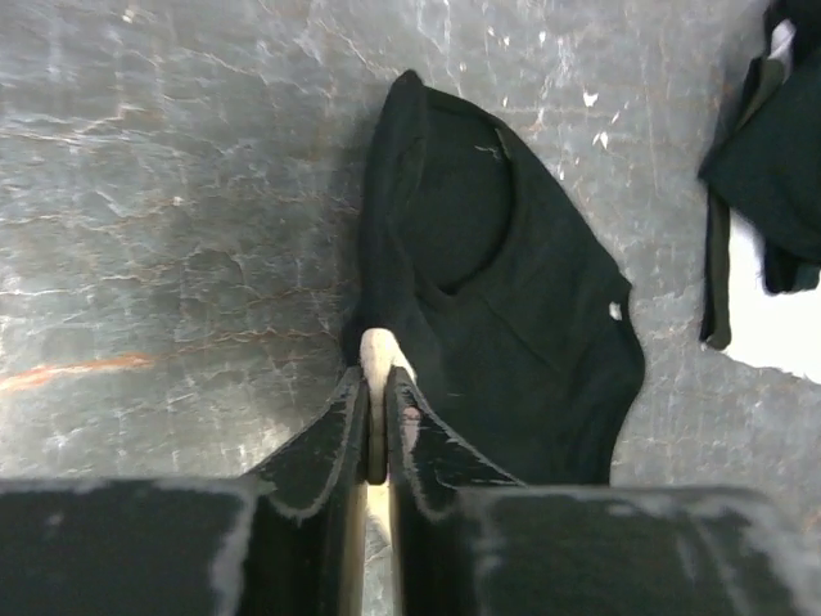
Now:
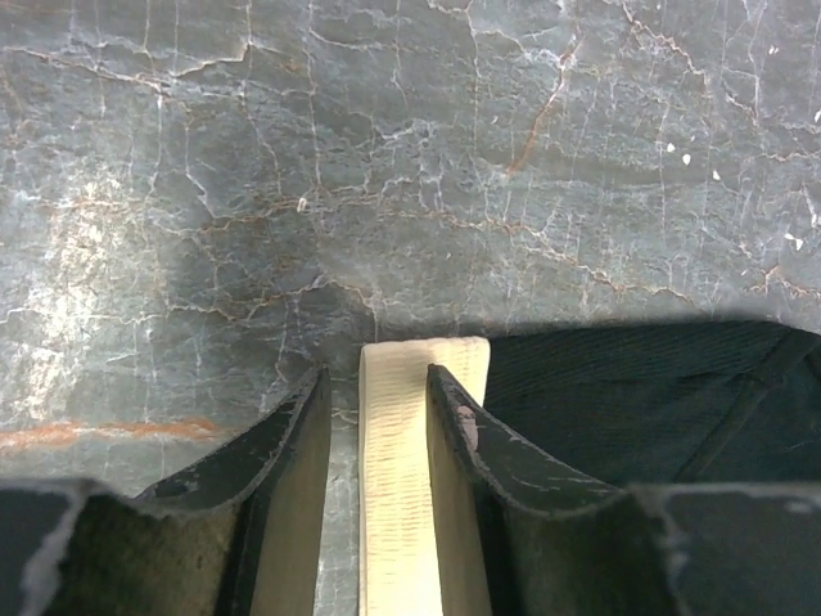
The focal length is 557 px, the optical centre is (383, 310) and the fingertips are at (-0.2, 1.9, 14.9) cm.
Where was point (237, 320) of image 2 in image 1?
[148, 281]
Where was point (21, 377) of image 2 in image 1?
[6, 339]
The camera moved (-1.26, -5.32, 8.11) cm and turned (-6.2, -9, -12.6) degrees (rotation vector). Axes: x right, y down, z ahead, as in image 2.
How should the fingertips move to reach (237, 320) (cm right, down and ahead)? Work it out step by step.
In image 1: (148, 281)
Lens distortion: small
With the camera's turn undone = (148, 281) rotated by (6.2, 9, 12.6) degrees = (260, 184)
Parallax in y = 184 - 320 = -136 px
Pixels from centre = 184 - 310 = -126 px
Depth = (focal length · move down - pixels from centre · move ahead) / parallax = (557 · (-5.32) - (-126) · 8.11) / (-136) = (-2963.24 - (-1021.86)) / (-136) = -1941.38 / (-136) = 14.3 cm
Right of the camera = (x - centre x) · depth / focal length = (237 - 383) · 14.3 / 557 = -3.7 cm
Down from the camera = (y - centre y) · depth / focal length = (320 - 310) · 14.3 / 557 = 0.3 cm
Offset = (right, down, depth) - fingertips = (-3.7, 0.3, 14.3) - (-0.2, 1.9, 14.9) = (-3.5, -1.6, -0.6) cm
Is that point where the fingertips would close? maybe
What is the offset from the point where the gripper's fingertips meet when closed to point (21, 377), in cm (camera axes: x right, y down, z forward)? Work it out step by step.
In image 1: (6, 339)
Lens distortion: small
With the camera's turn undone = (6, 339) rotated by (6.2, 9, 12.6) degrees = (128, 212)
Parallax in y = 212 - 377 = -165 px
Pixels from centre = 212 - 310 = -98 px
Depth = (focal length · move down - pixels from centre · move ahead) / parallax = (557 · (-5.32) - (-98) · 8.11) / (-165) = (-2963.24 - (-794.78)) / (-165) = -2168.46 / (-165) = 13.1 cm
Right of the camera = (x - centre x) · depth / focal length = (21 - 383) · 13.1 / 557 = -8.5 cm
Down from the camera = (y - centre y) · depth / focal length = (377 - 310) · 13.1 / 557 = 1.6 cm
Offset = (right, down, depth) - fingertips = (-8.5, 1.6, 13.1) - (-0.2, 1.9, 14.9) = (-8.3, -0.3, -1.8) cm
Is that point where the fingertips would close? no
